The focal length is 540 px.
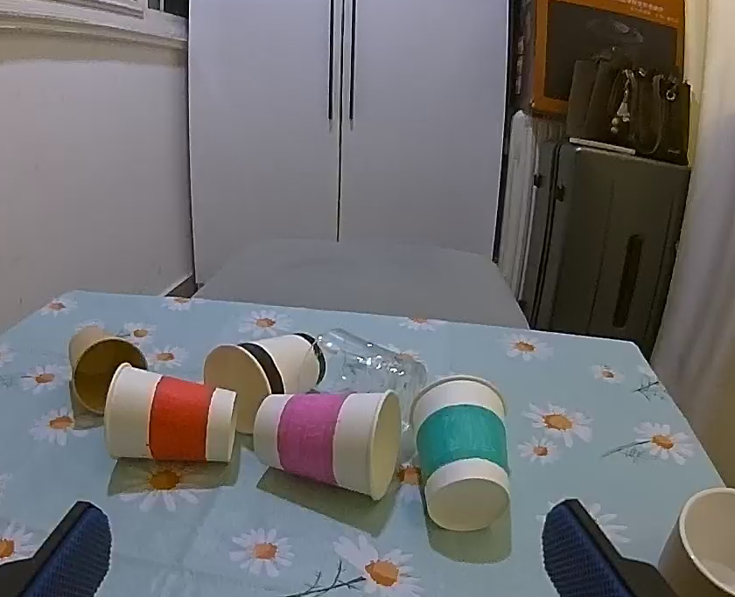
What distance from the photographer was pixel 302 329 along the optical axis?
2.008 feet

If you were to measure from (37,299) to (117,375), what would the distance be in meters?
0.851

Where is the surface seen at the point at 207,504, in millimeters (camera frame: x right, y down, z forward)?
(-108, 140, 335)

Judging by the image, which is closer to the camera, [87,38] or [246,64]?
[87,38]

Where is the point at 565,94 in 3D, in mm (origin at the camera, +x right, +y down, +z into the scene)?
(510, -530, 1245)

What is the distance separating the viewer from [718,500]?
26.4 cm

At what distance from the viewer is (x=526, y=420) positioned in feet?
1.504

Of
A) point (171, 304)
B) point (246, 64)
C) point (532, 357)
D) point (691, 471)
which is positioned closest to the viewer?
point (691, 471)

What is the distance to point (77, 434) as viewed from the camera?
0.392 metres

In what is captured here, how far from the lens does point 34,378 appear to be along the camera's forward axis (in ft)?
1.549

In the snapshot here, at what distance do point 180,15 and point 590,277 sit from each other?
4.827 ft

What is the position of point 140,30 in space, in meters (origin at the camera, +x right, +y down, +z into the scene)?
(-0.606, -0.769, 1.269)

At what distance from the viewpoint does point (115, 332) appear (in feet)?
1.905

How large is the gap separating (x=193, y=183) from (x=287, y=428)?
1.537m

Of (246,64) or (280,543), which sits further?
(246,64)

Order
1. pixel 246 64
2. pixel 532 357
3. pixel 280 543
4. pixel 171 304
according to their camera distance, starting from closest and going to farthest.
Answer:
pixel 280 543 → pixel 532 357 → pixel 171 304 → pixel 246 64

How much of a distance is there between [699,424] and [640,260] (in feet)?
1.285

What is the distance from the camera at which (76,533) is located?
8.5cm

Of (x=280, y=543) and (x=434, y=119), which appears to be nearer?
(x=280, y=543)

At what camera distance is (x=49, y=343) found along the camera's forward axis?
54.8 centimetres

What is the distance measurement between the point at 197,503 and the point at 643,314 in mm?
1131

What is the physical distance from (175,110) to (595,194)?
1.267 meters

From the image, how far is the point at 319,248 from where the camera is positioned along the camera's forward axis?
1.048 metres
